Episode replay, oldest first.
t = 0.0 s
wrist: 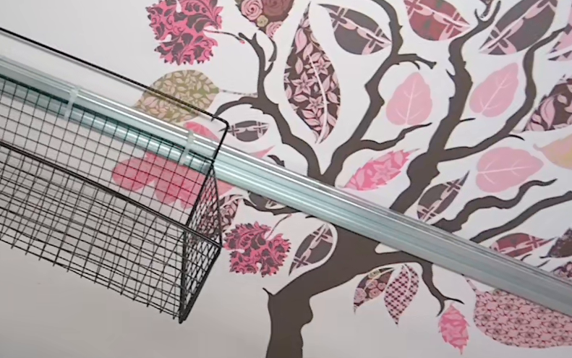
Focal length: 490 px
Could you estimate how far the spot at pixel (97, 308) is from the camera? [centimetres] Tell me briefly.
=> It's roughly 64.1 cm from the lens.
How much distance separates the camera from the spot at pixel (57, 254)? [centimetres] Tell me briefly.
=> I'd estimate 58.6 cm.
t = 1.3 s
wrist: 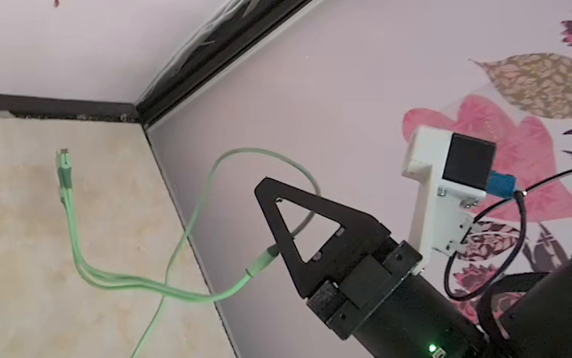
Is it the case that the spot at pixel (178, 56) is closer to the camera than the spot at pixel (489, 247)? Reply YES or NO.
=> NO.
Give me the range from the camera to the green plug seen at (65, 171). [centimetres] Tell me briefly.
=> Close to 50.2 cm.
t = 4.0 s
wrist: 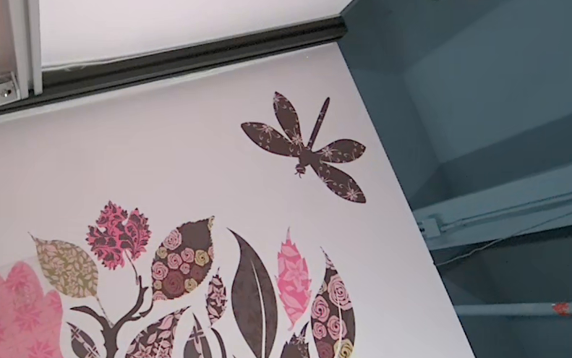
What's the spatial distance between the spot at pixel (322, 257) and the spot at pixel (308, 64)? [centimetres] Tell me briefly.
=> Looks like 29.3 cm.
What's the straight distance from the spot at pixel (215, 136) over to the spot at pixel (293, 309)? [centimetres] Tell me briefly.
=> Around 25.1 cm.
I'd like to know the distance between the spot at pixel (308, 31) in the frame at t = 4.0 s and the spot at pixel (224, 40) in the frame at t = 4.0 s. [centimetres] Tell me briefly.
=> Roughly 14.9 cm in a straight line.
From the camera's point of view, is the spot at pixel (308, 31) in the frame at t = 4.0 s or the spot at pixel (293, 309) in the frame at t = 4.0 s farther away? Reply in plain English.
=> Probably the spot at pixel (308, 31) in the frame at t = 4.0 s.
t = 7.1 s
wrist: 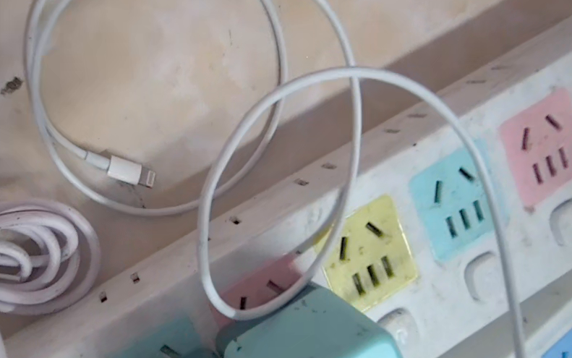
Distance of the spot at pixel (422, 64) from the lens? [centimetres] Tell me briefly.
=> Close to 23.4 cm.
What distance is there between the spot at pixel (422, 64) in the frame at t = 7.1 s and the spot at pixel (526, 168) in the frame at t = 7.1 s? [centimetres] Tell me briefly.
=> Around 5.4 cm.
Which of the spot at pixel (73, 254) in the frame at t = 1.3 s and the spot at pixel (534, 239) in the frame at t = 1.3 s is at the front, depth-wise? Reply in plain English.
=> The spot at pixel (73, 254) in the frame at t = 1.3 s, I think.
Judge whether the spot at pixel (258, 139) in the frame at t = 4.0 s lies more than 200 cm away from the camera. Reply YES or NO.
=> NO.
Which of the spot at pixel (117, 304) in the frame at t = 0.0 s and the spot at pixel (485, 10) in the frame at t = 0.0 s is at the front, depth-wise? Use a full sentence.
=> The spot at pixel (485, 10) in the frame at t = 0.0 s is closer to the camera.
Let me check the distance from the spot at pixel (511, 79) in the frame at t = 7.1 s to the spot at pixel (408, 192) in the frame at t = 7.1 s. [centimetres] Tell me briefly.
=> It comes to 5.9 cm.
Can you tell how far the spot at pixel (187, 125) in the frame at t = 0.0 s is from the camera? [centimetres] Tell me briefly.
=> 55.3 cm, roughly.
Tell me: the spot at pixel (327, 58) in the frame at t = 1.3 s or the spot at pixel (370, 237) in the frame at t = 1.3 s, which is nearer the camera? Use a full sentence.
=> The spot at pixel (370, 237) in the frame at t = 1.3 s is closest.
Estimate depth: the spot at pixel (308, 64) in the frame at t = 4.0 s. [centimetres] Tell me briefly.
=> Approximately 83.6 cm.
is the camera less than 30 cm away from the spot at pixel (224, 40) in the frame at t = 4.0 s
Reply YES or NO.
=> NO.
